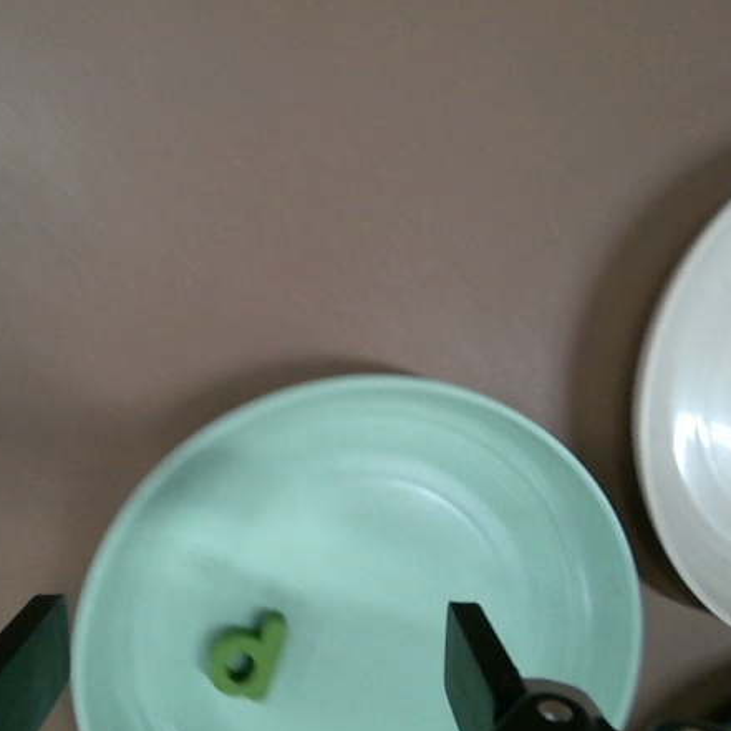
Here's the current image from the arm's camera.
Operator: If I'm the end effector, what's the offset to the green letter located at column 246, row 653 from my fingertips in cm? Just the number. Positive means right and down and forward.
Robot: (-0.9, +4.0, +6.6)
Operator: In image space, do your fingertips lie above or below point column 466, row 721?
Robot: above
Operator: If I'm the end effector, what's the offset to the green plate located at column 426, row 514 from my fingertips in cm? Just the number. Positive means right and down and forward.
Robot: (+5.7, -0.9, +7.4)
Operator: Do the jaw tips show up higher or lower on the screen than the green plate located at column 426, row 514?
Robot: lower
